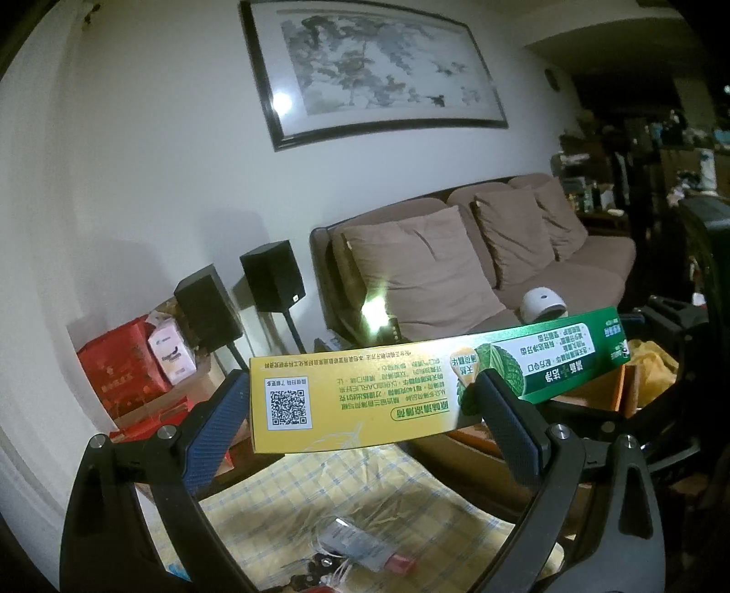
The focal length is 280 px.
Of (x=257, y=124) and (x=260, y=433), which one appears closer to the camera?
(x=260, y=433)

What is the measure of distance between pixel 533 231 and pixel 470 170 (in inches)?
21.02

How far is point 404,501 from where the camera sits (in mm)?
314

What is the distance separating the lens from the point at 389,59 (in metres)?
1.15

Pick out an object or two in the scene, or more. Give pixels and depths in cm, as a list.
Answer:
- long toothpaste box (411, 383): 11.1 cm

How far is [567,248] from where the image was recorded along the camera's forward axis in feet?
4.49

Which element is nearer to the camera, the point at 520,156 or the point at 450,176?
the point at 450,176

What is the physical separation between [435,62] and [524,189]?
0.97 m

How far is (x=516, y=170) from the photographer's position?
1727mm

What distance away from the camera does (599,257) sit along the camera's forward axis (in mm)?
1205

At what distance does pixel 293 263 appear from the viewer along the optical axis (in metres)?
0.98

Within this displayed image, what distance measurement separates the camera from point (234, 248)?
40.40 inches

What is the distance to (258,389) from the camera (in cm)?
10.5

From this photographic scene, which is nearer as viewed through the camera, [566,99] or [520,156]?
[520,156]

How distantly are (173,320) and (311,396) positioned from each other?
2.719 feet

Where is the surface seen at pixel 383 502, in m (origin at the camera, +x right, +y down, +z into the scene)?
(0.030, 0.298, 0.322)

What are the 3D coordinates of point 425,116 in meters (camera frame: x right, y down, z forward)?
(0.351, -0.988, 1.311)

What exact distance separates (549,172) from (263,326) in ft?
8.49
